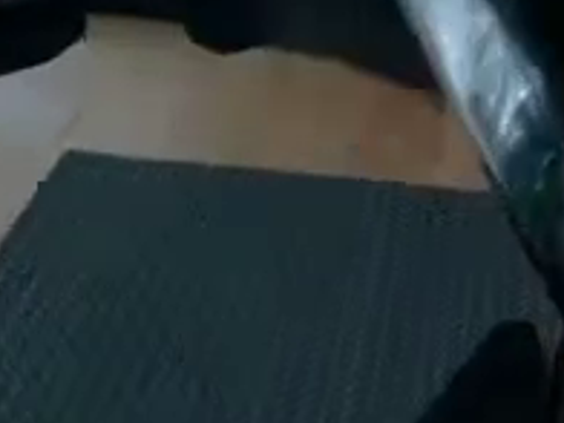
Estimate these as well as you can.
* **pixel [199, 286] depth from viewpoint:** 362 mm.
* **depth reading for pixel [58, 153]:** 436 mm.
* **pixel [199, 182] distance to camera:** 414 mm.
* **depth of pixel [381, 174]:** 416 mm.
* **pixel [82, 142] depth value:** 444 mm.
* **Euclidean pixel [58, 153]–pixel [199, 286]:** 113 mm.
